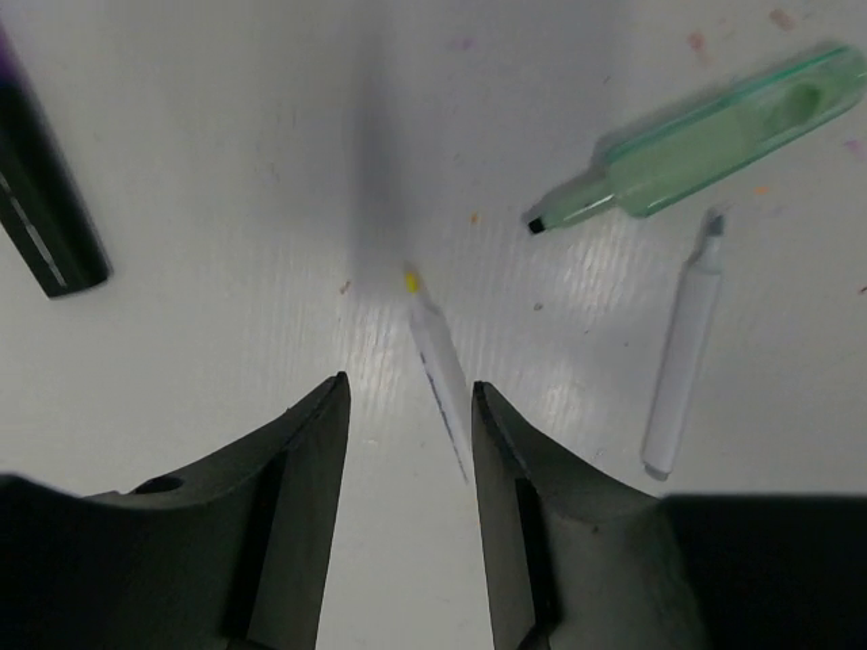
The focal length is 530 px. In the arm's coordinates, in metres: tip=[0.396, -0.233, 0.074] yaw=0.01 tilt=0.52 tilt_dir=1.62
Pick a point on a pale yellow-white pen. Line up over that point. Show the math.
Pale yellow-white pen: at (436, 363)
Where the gripper would land: (422, 316)
Offset right in the image: about 0.006 m
Offset up in the image: about -0.021 m
Image right, in the arm's axes = (cos(yaw), sin(yaw)) = (cos(0.01), sin(0.01)) = (1.000, 0.010)
Image up, in the arm's axes = (-sin(yaw), cos(yaw)) = (-0.010, 1.000)
Move = offset right * image right + offset up * image up = 0.006 * (1.000, 0.010) + (-0.021) * (-0.010, 1.000) = (0.006, -0.021) m
Goal = tip + move = (0.396, -0.233) + (0.006, -0.021) = (0.402, -0.254) m
Length of the move = sqrt(0.006^2 + (-0.021)^2) = 0.022 m
Lined up before the move (within 0.02 m)? 0.022 >= 0.02, so no
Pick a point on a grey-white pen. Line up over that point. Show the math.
Grey-white pen: at (680, 360)
Where the gripper would land: (422, 316)
Offset right in the image: about 0.104 m
Offset up in the image: about -0.018 m
Image right, in the arm's axes = (cos(yaw), sin(yaw)) = (cos(0.01), sin(0.01)) = (1.000, 0.010)
Image up, in the arm's axes = (-sin(yaw), cos(yaw)) = (-0.010, 1.000)
Move = offset right * image right + offset up * image up = 0.104 * (1.000, 0.010) + (-0.018) * (-0.010, 1.000) = (0.104, -0.017) m
Goal = tip + move = (0.396, -0.233) + (0.104, -0.017) = (0.500, -0.250) m
Length of the move = sqrt(0.104^2 + (-0.017)^2) = 0.105 m
Lined up before the move (within 0.02 m)? 0.105 >= 0.02, so no
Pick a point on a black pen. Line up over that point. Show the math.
Black pen: at (42, 202)
Where the gripper would land: (422, 316)
Offset right in the image: about -0.134 m
Offset up in the image: about 0.045 m
Image right, in the arm's axes = (cos(yaw), sin(yaw)) = (cos(0.01), sin(0.01)) = (1.000, 0.010)
Image up, in the arm's axes = (-sin(yaw), cos(yaw)) = (-0.010, 1.000)
Move = offset right * image right + offset up * image up = -0.134 * (1.000, 0.010) + 0.045 * (-0.010, 1.000) = (-0.134, 0.044) m
Goal = tip + move = (0.396, -0.233) + (-0.134, 0.044) = (0.262, -0.189) m
Length of the move = sqrt((-0.134)^2 + 0.044^2) = 0.141 m
Lined up before the move (within 0.02 m)? 0.141 >= 0.02, so no
